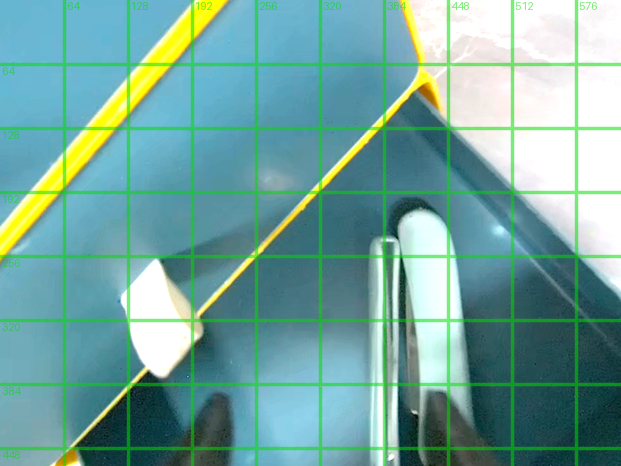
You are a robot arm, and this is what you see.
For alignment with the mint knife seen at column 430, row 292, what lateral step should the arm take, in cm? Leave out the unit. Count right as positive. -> +4.1
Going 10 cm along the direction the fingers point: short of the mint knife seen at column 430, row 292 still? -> No.
